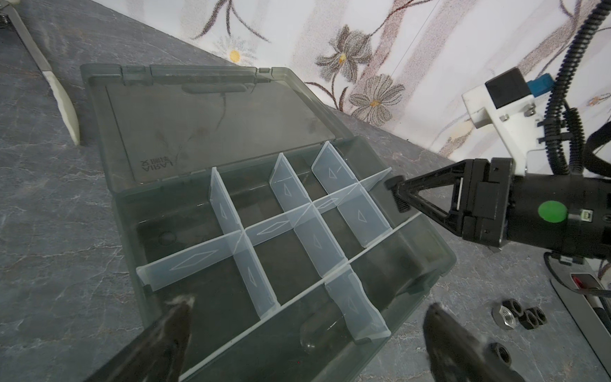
[request] How much farther off is the lid at 217,119 than the black screw at 398,198?
A: 0.05 m
B: 0.02 m
[reply] A
[request] Given pixel 400,359 and the smoky-grey organizer box at 416,264, return the one closer to the camera.
A: pixel 400,359
B: the smoky-grey organizer box at 416,264
[reply] A
[request] Need the closer of pixel 100,338 and pixel 59,197 to the camera.
A: pixel 100,338
B: pixel 59,197
[reply] A
[request] Does the camera see pixel 106,142 from a shorter distance than pixel 516,350?
A: Yes
B: No
[reply] A
[request] In three-dimensional space, how far apart are the smoky-grey organizer box at 416,264 and the black screw at 398,198?
A: 0.10 m
B: 0.16 m
[reply] A
[request] How far into the scene is pixel 412,191, counting from the camera?
A: 0.25 m
B: 0.47 m
[reply] A
[request] I want to know how far pixel 106,103 is from the camera.
A: 0.43 m
B: 0.09 m
C: 0.25 m
D: 0.15 m
[reply] C
